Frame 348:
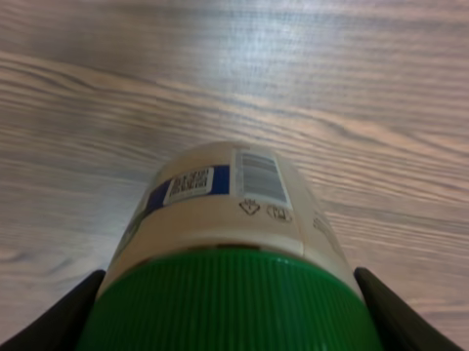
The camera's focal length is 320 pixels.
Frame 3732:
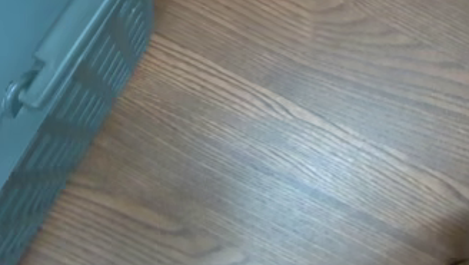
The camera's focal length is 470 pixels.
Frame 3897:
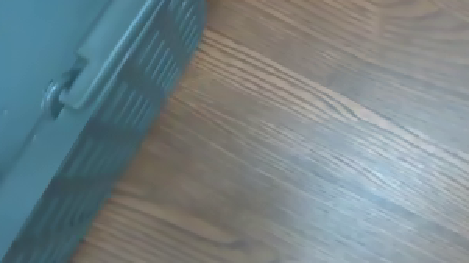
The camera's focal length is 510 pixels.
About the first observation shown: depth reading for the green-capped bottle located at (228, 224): 0.073 metres
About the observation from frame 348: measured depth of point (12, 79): 0.213 metres
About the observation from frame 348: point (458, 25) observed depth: 0.236 metres
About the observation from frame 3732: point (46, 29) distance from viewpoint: 0.470 metres
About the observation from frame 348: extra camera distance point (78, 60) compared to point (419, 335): 0.149 metres
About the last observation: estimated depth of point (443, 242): 0.452 metres
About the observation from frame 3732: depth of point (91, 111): 0.380 metres
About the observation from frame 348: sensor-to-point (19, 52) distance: 0.207 metres
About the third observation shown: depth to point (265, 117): 0.476 metres
